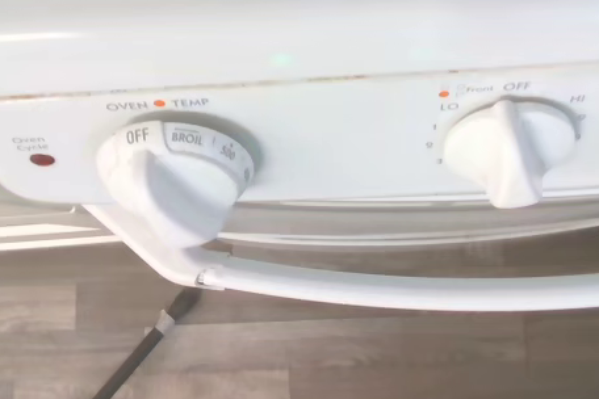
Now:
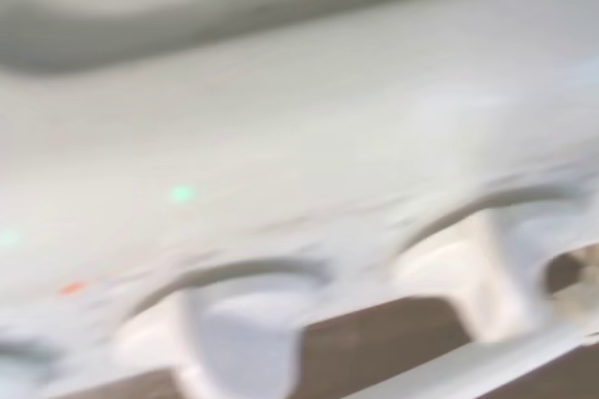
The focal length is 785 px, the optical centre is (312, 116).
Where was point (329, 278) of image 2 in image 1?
out of view
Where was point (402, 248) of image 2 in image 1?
out of view
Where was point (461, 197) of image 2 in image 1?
out of view
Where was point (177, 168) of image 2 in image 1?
out of view
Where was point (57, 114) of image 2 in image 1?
out of view
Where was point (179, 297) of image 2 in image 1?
out of view
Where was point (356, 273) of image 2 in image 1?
out of view
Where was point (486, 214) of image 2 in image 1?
out of view
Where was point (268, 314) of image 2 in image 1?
out of view
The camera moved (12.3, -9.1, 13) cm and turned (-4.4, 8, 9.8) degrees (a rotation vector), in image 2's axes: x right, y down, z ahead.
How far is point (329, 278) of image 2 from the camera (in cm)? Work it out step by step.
Same point in image 1: out of view, so can't triangulate
Depth: about 20.3 cm
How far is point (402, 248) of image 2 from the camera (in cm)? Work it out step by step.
Same point in image 1: out of view, so can't triangulate
Depth: about 20.0 cm
